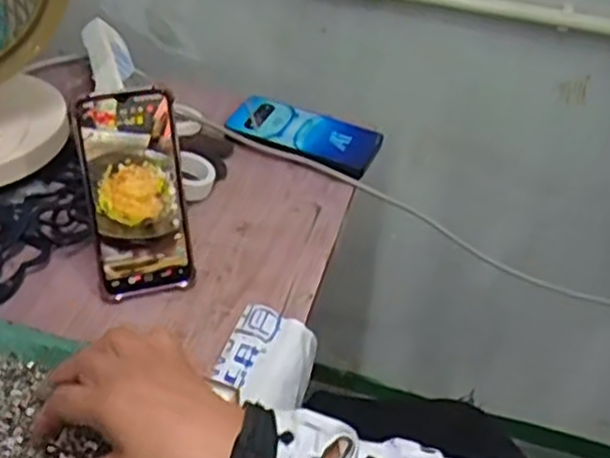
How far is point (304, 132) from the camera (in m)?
0.770
